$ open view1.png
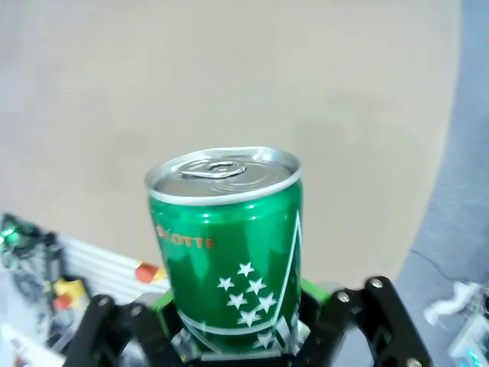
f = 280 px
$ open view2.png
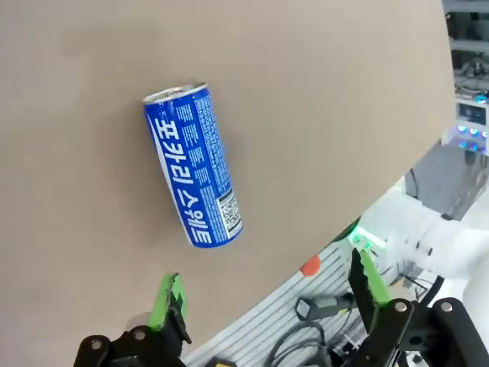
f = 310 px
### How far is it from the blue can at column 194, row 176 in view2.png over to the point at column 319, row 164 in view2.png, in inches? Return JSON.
{"answer_in": 7.1}

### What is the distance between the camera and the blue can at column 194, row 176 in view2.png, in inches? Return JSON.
{"answer_in": 8.8}

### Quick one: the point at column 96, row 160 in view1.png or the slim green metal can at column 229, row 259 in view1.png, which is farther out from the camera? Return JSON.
{"answer": "point at column 96, row 160 in view1.png"}

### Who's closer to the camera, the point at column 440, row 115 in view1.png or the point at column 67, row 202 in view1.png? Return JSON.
{"answer": "point at column 440, row 115 in view1.png"}

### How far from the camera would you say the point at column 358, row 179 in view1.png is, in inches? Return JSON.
{"answer_in": 13.3}

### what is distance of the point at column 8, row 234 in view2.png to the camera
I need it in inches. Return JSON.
{"answer_in": 8.1}

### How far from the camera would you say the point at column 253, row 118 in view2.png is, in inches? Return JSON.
{"answer_in": 11.4}

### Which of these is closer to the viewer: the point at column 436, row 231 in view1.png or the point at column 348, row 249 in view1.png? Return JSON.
{"answer": "point at column 348, row 249 in view1.png"}

